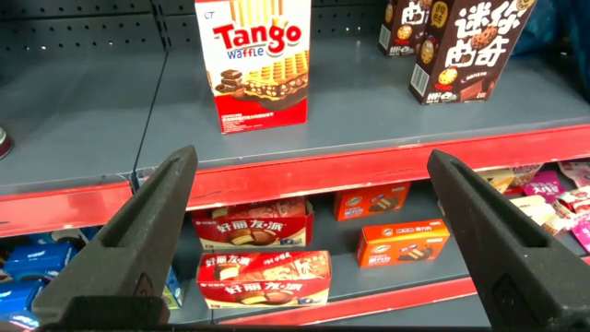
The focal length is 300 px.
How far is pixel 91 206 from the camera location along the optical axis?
0.278 meters

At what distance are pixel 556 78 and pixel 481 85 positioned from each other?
148 mm

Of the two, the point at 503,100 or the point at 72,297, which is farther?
the point at 503,100

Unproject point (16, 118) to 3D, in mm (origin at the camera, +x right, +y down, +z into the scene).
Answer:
(-318, -54, 342)

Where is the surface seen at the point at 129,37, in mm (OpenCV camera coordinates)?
(-247, -193, 450)

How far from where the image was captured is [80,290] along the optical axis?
0.063m

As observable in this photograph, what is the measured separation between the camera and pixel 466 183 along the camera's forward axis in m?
0.099

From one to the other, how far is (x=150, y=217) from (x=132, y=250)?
0.47 inches

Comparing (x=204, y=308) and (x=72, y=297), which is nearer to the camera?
(x=72, y=297)

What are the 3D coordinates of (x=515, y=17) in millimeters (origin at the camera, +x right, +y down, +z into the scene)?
(225, -150, 302)

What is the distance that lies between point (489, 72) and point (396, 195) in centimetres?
38.8

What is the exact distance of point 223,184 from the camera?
293mm

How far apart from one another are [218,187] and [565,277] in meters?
0.262

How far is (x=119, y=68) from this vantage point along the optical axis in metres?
0.433

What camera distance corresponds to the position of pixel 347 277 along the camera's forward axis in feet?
2.000

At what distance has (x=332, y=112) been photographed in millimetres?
356

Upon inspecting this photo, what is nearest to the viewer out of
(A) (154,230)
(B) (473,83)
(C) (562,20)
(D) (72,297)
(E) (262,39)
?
(D) (72,297)

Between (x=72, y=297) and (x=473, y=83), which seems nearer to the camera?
(x=72, y=297)

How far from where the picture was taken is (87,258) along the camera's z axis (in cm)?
7.0

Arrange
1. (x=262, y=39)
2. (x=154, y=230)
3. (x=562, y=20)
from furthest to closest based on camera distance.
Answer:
1. (x=562, y=20)
2. (x=262, y=39)
3. (x=154, y=230)

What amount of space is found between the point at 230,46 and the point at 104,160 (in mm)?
167

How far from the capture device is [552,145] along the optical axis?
0.343 m

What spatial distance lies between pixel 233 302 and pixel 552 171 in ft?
2.590
